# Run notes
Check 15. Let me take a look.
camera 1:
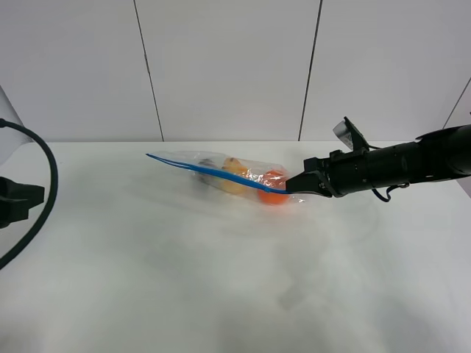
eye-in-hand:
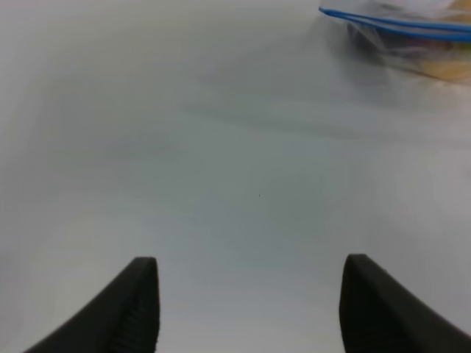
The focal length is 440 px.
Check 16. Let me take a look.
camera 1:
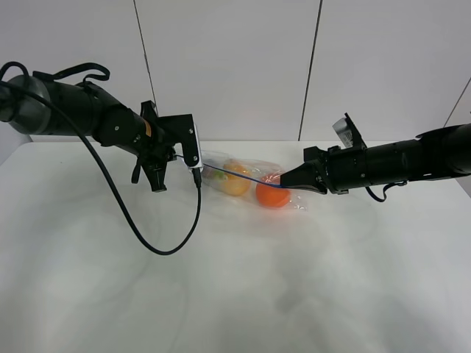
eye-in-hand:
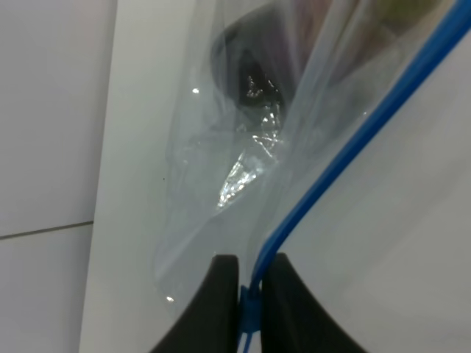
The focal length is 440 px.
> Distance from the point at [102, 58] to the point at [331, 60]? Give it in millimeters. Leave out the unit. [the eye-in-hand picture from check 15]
224
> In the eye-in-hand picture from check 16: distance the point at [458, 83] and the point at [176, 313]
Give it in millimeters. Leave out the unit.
186
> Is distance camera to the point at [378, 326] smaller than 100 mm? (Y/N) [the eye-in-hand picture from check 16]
N.
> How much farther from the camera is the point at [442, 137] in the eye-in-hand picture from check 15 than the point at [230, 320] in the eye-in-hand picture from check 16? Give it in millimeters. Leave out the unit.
301
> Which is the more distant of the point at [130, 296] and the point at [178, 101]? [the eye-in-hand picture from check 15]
point at [178, 101]
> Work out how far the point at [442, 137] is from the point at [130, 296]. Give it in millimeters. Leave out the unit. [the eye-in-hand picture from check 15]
362
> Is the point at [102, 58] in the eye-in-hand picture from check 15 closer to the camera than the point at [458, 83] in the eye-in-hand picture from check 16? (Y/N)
N.
